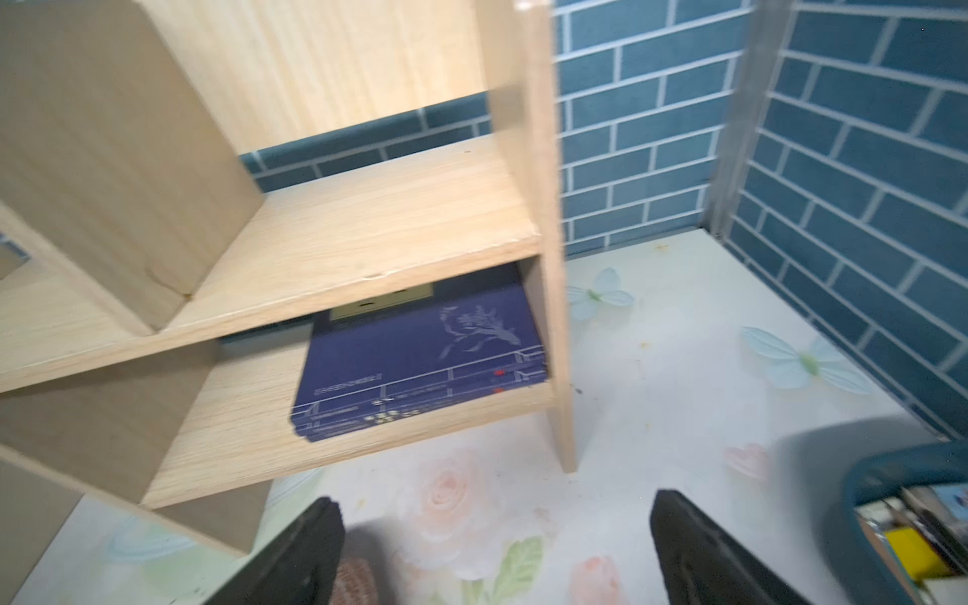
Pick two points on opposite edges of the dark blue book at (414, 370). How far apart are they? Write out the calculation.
Physical size ≈ 9.0 cm
Edge pixels: (397, 306), (425, 412)
Size in the image = √((425 - 397)² + (412 - 306)²) = 110 px
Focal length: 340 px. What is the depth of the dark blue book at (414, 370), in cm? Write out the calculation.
Depth = focal length × physical size / size in the image = 340 × 9.0 / 110 = 27.8 cm
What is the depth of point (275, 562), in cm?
6.9
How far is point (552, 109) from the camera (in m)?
0.13
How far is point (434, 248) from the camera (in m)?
0.17
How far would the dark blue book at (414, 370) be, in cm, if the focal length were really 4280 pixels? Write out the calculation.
Depth = focal length × physical size / size in the image = 4280 × 9.0 / 110 = 350.2 cm
